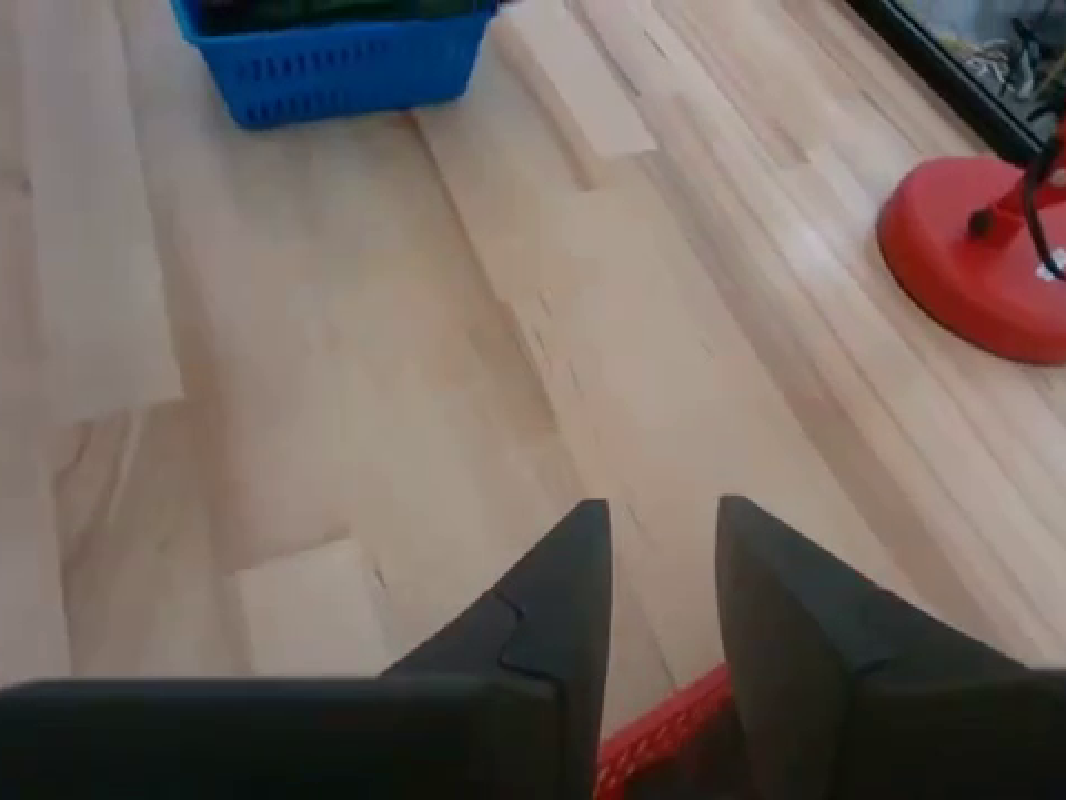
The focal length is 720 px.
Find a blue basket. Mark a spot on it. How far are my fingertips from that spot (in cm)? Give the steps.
Where the fingertips would meet: at (671, 526), depth ≈ 10.9 cm
Blue basket: at (352, 67), depth ≈ 36.2 cm
Ahead = object depth - fingertip depth = 36.2 - 10.9 = 25.3 cm
Right of the fingertips ≈ -13.7 cm
Down from the fingertips ≈ -18.8 cm
Distance = sqrt(ahead^2 + right^2 + down^2) = sqrt(25.3^2 + (-13.7)^2 + (-18.8)^2) = 34.4 cm
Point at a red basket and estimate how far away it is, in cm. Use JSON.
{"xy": [658, 734], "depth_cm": 20.2}
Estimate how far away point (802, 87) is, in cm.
50.3
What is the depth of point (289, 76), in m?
0.350
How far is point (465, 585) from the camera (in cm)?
26.6
